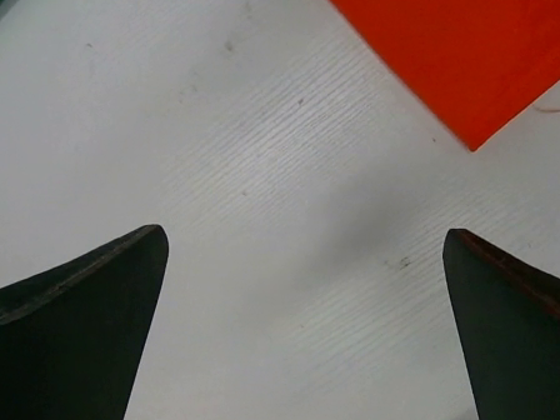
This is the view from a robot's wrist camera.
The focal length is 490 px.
Depth estimate for the point at [368, 259], please. Use centimetres. Return JSON.
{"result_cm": 33.6}
Please tell me the depth of the point at [101, 223] as seen from the camera. Use centimetres. Return JSON.
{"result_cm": 37.0}
What is the distance between the point at [101, 223] and the point at [35, 56], measured point to point, in centimetres? Return JSON.
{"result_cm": 13.1}
What depth would a depth sensor at the camera report for the point at [35, 56], in centimetres? Return JSON.
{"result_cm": 36.5}
